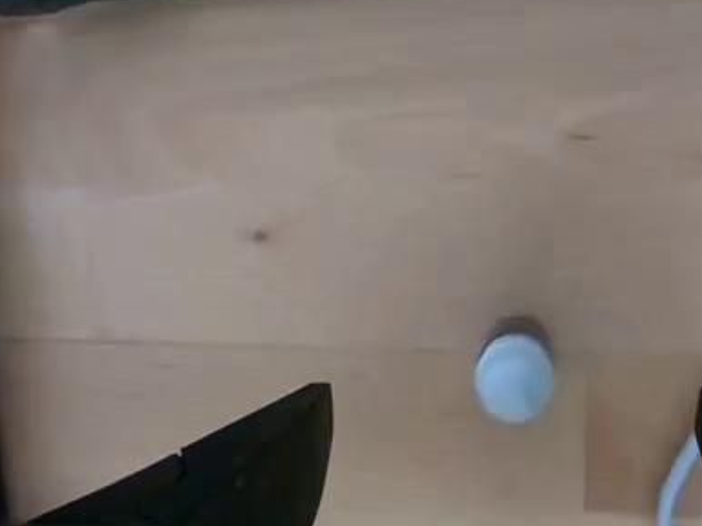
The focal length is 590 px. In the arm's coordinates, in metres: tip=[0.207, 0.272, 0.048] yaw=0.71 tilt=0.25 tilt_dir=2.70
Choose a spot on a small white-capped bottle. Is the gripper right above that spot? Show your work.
Small white-capped bottle: at (510, 375)
Where the gripper would land: (498, 384)
Offset right in the image ≈ 0.003 m
Offset up in the image ≈ 0.003 m
Image right, in the arm's axes = (cos(yaw), sin(yaw)) = (cos(0.71), sin(0.71)) = (0.758, 0.652)
Image up, in the arm's axes = (-sin(yaw), cos(yaw)) = (-0.652, 0.758)
Move = offset right × image right + offset up × image up = 0.003 × (0.758, 0.652) + 0.003 × (-0.652, 0.758) = (0.000, 0.004) m
Target = tip + move = (0.207, 0.272) + (0.000, 0.004) = (0.207, 0.276) m
Distance to move = √(0.000² + 0.004²) = 0.004 m
Lined up (within 0.02 m)? 0.004 < 0.02, so yes
